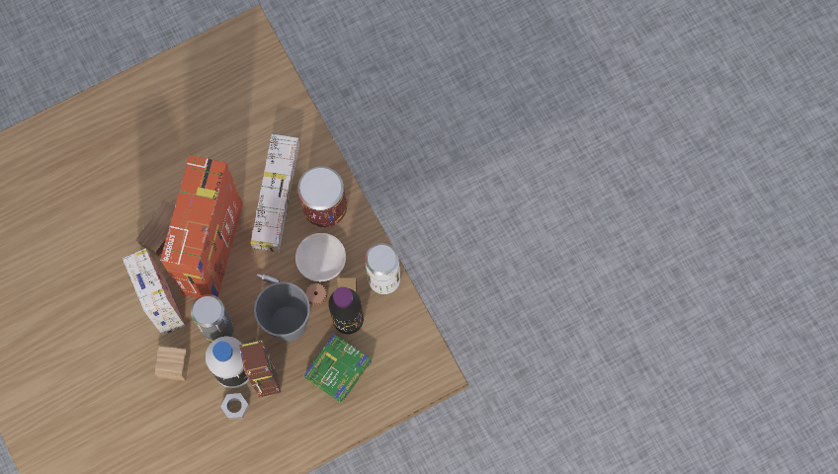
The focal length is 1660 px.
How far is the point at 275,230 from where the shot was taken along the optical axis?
8.953 ft

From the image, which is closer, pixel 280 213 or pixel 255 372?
pixel 255 372

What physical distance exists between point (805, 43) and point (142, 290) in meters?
1.63

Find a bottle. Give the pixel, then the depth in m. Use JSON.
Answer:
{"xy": [346, 310], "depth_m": 2.591}

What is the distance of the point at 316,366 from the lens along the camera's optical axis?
105.24 inches

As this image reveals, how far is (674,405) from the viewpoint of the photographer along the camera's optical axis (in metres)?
3.29

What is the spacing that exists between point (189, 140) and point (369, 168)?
687mm

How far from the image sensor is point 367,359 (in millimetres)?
2675

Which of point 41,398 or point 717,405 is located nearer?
point 41,398

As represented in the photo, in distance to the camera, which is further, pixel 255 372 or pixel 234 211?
pixel 234 211

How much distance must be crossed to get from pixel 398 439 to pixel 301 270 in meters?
0.67

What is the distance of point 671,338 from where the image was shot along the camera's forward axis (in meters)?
3.33

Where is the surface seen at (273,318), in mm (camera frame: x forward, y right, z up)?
(2721, -240, -134)

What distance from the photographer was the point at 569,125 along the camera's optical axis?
11.333 ft

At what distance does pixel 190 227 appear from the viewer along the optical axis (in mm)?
2537

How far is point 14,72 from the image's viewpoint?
11.492 feet

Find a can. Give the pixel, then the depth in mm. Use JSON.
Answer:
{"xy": [211, 317], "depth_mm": 2589}

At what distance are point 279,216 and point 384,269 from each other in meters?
0.23

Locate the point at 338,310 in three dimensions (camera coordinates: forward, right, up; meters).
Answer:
(2.594, -0.126, -0.115)
